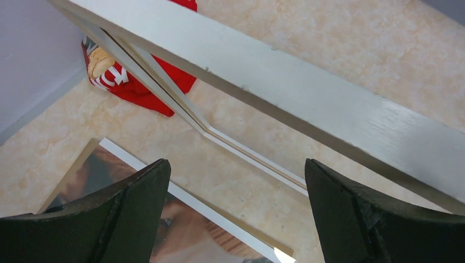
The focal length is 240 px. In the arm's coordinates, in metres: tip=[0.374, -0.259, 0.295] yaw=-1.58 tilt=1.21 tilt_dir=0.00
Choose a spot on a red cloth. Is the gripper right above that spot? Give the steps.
Red cloth: pixel (122, 84)
Spot straight below the gripper: (239, 196)
Error right in the image: about -0.214 m
Error up in the image: about 0.191 m
Image right, in the arm's axes = (cos(yaw), sin(yaw)) = (cos(-1.58), sin(-1.58)) = (-0.009, -1.000)
Image up, in the arm's axes = (-sin(yaw), cos(yaw)) = (1.000, -0.009)
Move = error right * image right + error up * image up = -0.214 * (-0.009, -1.000) + 0.191 * (1.000, -0.009) = (0.193, 0.212) m
Goal = tip + move = (0.374, -0.259) + (0.193, 0.212) = (0.567, -0.047) m
Distance to move = sqrt(0.193^2 + 0.212^2) = 0.287 m
Lined up (within 0.02 m)? 0.287 >= 0.02, so no
